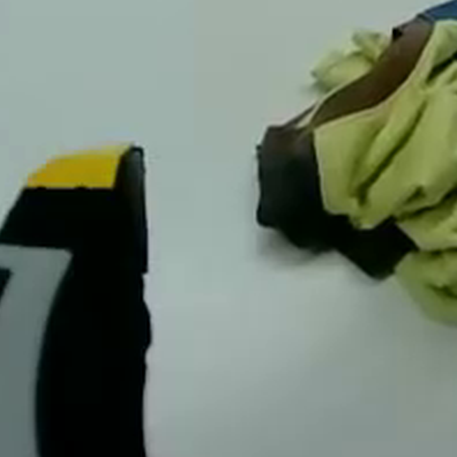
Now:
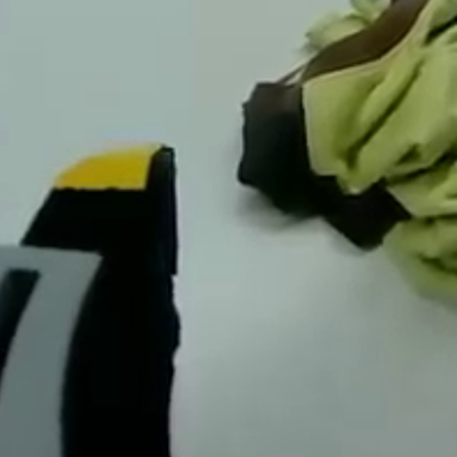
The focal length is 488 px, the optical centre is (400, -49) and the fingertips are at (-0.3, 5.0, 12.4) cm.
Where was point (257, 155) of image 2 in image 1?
[274, 197]
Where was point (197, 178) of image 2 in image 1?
[218, 220]
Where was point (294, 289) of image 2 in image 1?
[310, 318]
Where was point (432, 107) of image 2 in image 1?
[436, 148]
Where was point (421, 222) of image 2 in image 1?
[429, 255]
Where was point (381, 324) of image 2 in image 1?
[393, 348]
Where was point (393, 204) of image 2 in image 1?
[402, 237]
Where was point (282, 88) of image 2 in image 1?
[293, 132]
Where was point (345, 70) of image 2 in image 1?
[352, 115]
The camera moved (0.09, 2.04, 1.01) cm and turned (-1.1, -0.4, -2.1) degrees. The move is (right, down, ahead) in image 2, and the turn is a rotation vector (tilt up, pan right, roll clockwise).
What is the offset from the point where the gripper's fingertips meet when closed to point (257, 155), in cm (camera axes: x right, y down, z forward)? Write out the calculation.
Same point in image 1: (274, 197)
Lens distortion: too large to triangulate
Depth ≈ 21.0 cm
Right of the camera ≈ -6.8 cm
Down from the camera ≈ 9.7 cm
From the fingertips = (right, down, depth) − fingertips = (-6.8, 9.7, 21.0) − (-0.3, 5.0, 12.4) = (-6.5, 4.7, 8.6) cm
If I closed now, would that point be between the fingertips? no
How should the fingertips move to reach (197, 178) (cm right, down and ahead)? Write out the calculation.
Same point in image 1: (218, 220)
Lens distortion: too large to triangulate
Depth ≈ 21.1 cm
Right of the camera ≈ -10.2 cm
Down from the camera ≈ 11.4 cm
From the fingertips = (right, down, depth) − fingertips = (-10.2, 11.4, 21.1) − (-0.3, 5.0, 12.4) = (-9.9, 6.4, 8.7) cm
If I closed now, would that point be between the fingertips? no
